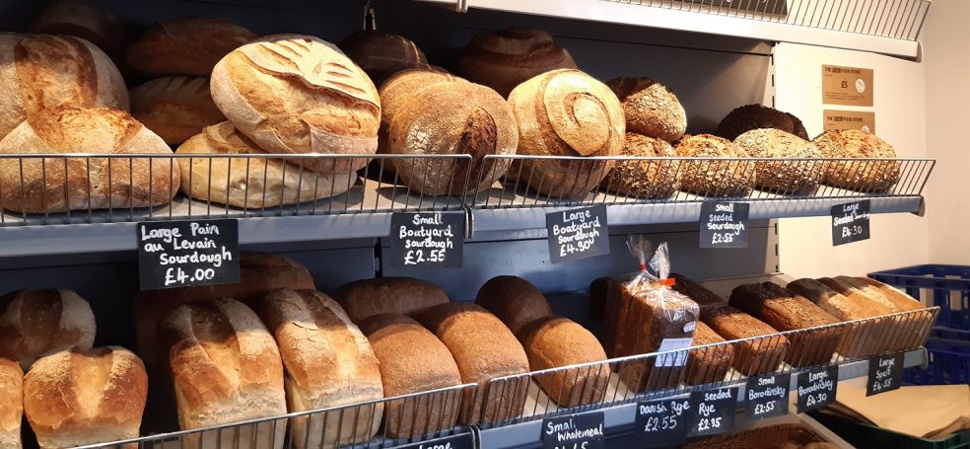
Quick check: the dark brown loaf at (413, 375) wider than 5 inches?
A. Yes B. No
B
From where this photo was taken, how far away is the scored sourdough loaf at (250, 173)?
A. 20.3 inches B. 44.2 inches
B
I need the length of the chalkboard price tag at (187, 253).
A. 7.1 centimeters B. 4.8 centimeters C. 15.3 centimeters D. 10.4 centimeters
D
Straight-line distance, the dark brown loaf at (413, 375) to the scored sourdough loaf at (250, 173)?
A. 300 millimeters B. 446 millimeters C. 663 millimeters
A
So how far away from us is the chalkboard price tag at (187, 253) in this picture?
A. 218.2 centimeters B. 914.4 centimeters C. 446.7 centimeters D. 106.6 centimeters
D
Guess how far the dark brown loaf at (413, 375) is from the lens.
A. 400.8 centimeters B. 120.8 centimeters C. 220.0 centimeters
B
